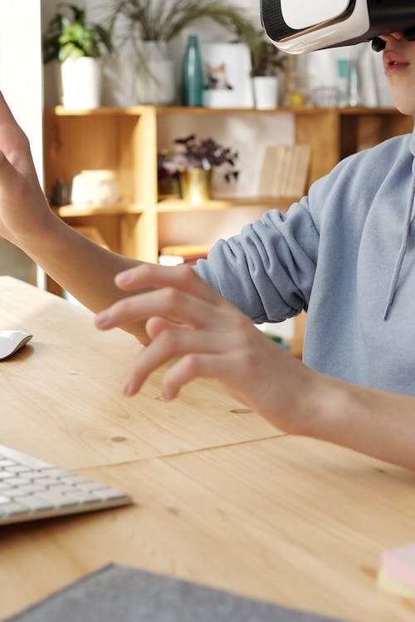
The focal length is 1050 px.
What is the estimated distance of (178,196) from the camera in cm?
396

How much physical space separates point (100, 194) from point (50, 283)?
1.20 feet

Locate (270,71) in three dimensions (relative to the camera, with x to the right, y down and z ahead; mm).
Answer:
(241, -921, 3989)

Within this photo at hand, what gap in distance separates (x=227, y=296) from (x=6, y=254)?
2256 millimetres

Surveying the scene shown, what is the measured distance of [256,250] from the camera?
5.18 feet

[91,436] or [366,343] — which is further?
[366,343]

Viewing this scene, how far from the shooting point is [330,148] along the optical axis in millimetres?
4058

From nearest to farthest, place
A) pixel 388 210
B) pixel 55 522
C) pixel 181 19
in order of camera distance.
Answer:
pixel 55 522, pixel 388 210, pixel 181 19

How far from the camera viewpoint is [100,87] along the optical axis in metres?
3.88

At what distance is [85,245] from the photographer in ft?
4.40

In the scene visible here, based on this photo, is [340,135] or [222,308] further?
[340,135]

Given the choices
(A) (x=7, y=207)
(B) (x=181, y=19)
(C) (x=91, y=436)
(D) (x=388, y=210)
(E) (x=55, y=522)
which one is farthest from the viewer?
(B) (x=181, y=19)

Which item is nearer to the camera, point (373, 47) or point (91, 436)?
point (91, 436)

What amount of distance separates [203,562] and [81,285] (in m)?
0.68

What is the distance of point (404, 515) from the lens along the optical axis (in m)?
0.83

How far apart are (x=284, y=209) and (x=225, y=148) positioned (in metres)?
0.33

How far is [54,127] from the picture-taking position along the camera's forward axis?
3.85 m

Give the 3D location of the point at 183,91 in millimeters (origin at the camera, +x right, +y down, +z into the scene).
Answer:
(-90, -832, 3942)

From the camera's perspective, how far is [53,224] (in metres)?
1.29

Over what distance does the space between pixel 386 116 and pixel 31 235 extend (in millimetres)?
3233

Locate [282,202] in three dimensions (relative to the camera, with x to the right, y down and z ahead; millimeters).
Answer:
(294, -424, 4084)

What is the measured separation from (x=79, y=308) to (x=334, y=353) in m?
0.46

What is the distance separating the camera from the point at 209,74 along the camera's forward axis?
12.9 feet
